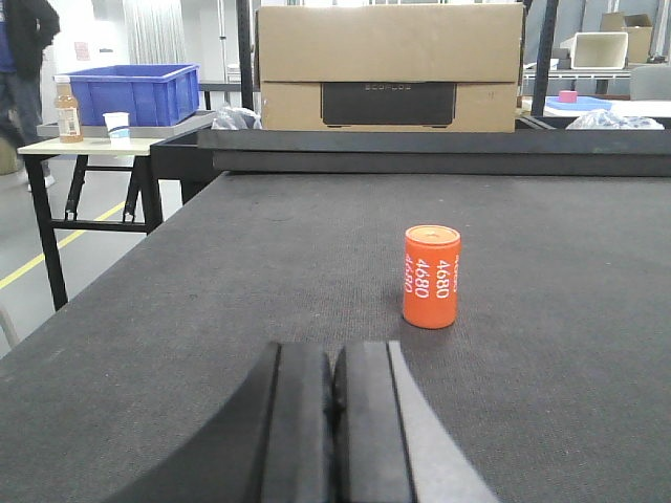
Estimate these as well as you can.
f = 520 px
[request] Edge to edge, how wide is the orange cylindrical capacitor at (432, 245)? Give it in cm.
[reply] Just about 4.2 cm.
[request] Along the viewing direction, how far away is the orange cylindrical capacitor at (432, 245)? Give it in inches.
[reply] Looks like 16.2 in.
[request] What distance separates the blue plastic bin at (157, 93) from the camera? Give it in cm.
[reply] The depth is 148.7 cm.
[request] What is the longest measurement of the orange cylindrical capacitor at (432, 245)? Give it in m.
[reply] It measures roughly 0.086 m.
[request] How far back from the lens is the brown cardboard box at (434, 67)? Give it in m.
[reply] The brown cardboard box at (434, 67) sits about 0.902 m away.
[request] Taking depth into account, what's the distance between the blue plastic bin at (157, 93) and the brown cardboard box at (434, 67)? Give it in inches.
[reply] Close to 35.1 in.
